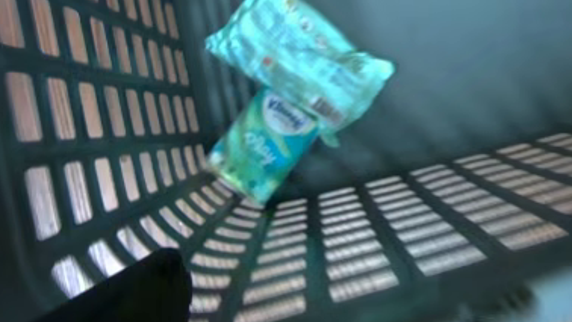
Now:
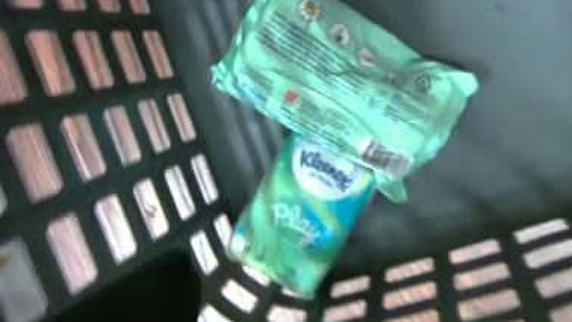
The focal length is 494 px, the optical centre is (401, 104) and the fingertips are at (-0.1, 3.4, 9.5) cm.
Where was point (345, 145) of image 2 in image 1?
[300, 98]
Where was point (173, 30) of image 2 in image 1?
[180, 10]
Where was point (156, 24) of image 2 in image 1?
[172, 2]
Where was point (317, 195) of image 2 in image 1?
[277, 131]
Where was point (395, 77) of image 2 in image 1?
[339, 58]
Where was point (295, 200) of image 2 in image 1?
[261, 132]
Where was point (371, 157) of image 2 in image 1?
[318, 109]
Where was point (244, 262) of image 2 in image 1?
[218, 173]
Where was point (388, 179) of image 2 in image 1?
[327, 126]
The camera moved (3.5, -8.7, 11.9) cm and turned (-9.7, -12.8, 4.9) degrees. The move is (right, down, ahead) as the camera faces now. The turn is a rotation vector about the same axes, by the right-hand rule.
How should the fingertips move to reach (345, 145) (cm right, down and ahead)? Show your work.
Same point in image 1: (300, 98)
Lens distortion: small
With the camera's turn undone = (300, 98) rotated by (9.7, 12.8, -4.9) degrees = (407, 18)
Shift in y = 18 - 145 = -127 px
Pixels from centre = 18 - 104 = -86 px
Depth = (focal length · move down - pixels from centre · move ahead) / shift = (494 · (-8.7) - (-86) · 11.9) / (-127) = (-4297.8 - (-1023.4)) / (-127) = -3274.4 / (-127) = 25.8 cm
Right of the camera = (x - centre x) · depth / focal length = (345 - 401) · 25.8 / 494 = -2.9 cm
Down from the camera = (y - centre y) · depth / focal length = (145 - 104) · 25.8 / 494 = 2.1 cm
Offset = (right, down, depth) - fingertips = (-2.9, 2.1, 25.8) - (-0.1, 3.4, 9.5) = (-2.8, -1.3, 16.3) cm
Is that point where the fingertips would close? no
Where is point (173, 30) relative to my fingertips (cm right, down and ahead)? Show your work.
Same point in image 1: (180, 10)
Lens distortion: small
With the camera's turn undone = (180, 10) rotated by (9.7, 12.8, -4.9) degrees = (286, -56)
Shift in x = 286 - 173 = 113 px
Pixels from centre = 286 - 401 = -115 px
Depth = (focal length · move right - pixels from centre · move ahead) / shift = (494 · 3.5 - (-115) · 11.9) / 113 = (1729 - (-1368.5)) / 113 = 3097.5 / 113 = 27.4 cm
Right of the camera ≈ -12.8 cm
Down from the camera ≈ -4.1 cm
Offset = (right, down, depth) - fingertips = (-12.8, -4.1, 27.4) - (-0.1, 3.4, 9.5) = (-12.7, -7.5, 17.9) cm
Is that point where the fingertips would close? no
